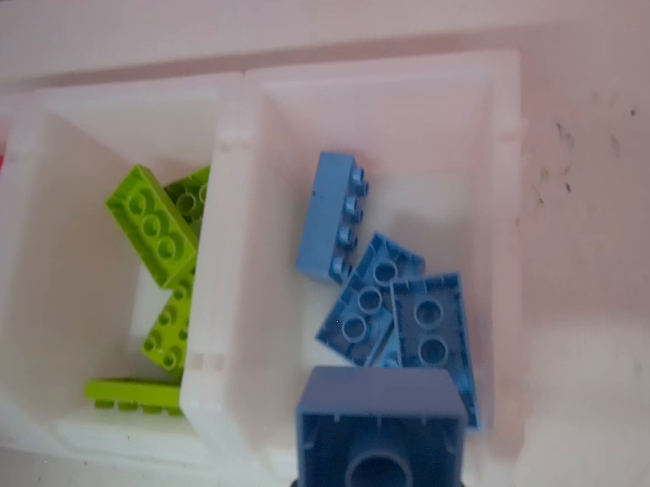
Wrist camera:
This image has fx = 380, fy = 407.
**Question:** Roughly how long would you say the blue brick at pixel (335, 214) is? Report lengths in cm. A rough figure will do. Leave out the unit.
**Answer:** 7

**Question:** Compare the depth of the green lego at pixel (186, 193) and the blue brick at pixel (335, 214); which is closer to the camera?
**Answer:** blue brick

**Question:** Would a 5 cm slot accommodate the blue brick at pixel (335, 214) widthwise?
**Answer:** yes

